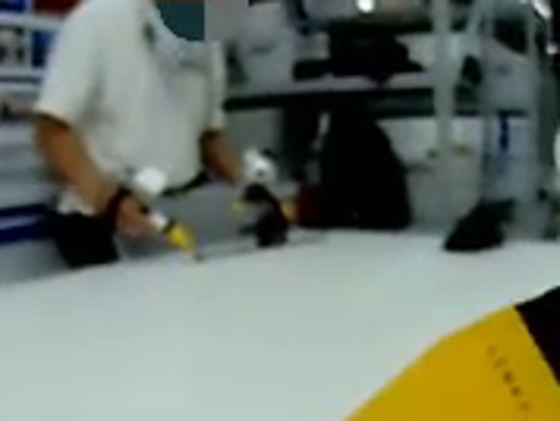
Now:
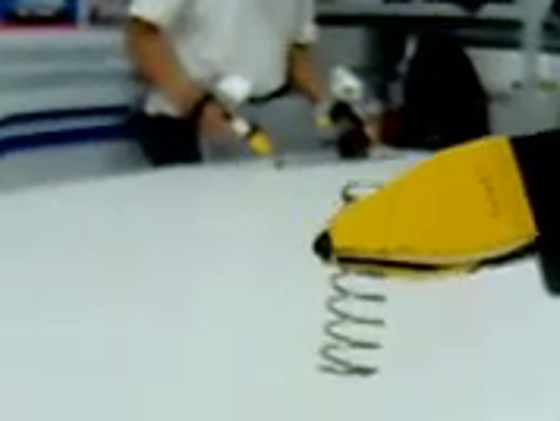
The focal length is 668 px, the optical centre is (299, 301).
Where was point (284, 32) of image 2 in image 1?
[195, 120]
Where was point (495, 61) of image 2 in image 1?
[409, 131]
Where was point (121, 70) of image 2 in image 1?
[33, 168]
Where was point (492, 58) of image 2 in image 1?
[405, 128]
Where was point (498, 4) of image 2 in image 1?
[408, 73]
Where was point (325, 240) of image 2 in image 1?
moved
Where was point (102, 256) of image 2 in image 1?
[17, 372]
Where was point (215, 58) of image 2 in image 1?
[126, 151]
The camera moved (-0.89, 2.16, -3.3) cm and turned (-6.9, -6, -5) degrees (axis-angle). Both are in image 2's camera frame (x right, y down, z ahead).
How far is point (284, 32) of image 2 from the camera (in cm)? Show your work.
Same point in image 1: (195, 120)
Lens distortion: too large to triangulate
Depth: about 163.0 cm
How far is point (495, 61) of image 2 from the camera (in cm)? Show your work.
Same point in image 1: (409, 131)
Lens distortion: too large to triangulate
Depth: about 336.6 cm
